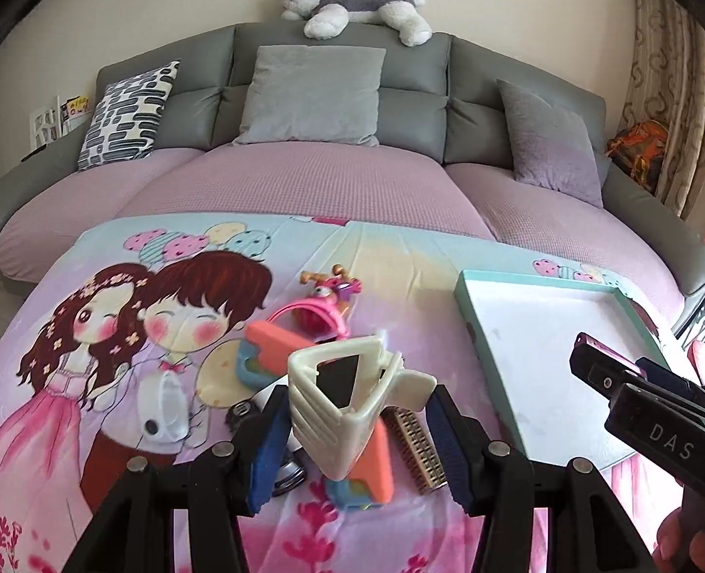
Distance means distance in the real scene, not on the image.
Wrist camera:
The distance from point (359, 300) to point (533, 256) is 301 mm.
Measured point to point, point (435, 522) and point (388, 240) are 319 mm apart.
Seen from the camera, point (494, 92) lies at a depth of 808 mm.
In this image, the depth of point (533, 256) is roughly 405 mm.
The depth of point (582, 451) is 173 mm.
Point (435, 522) lies at roughly 144 mm from the camera.
Going straight from point (494, 92) to point (582, 451) covers 1088 mm.
Relative to the camera, point (113, 219) sits at a depth of 462 mm.
